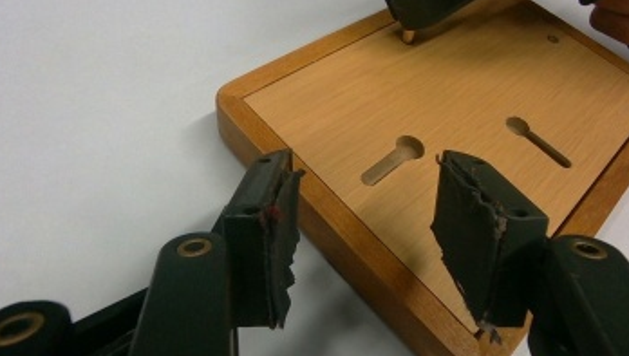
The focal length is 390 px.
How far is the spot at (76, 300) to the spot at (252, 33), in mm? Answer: 131 mm
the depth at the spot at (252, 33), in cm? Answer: 18.6 cm
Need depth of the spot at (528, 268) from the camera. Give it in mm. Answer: 70 mm
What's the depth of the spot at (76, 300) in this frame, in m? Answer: 0.115 m
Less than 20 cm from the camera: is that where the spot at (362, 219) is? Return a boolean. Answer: True
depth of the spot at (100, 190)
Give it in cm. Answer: 13.4 cm
